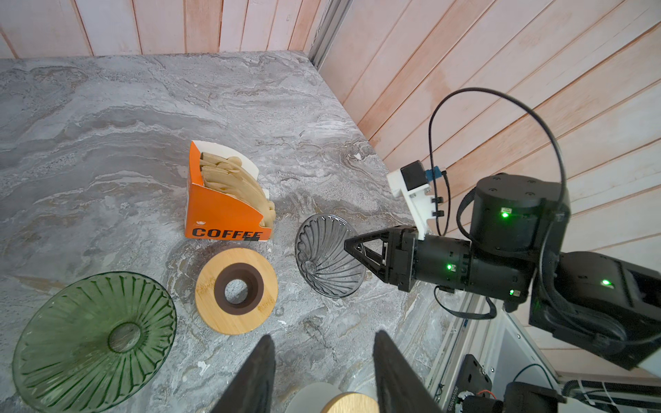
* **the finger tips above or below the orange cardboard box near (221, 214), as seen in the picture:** below
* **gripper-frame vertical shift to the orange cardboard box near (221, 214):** down 3.7 cm
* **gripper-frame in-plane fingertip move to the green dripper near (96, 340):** left 21.5 cm; down 11.3 cm
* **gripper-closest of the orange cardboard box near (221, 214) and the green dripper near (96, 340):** orange cardboard box
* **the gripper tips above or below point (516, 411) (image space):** above
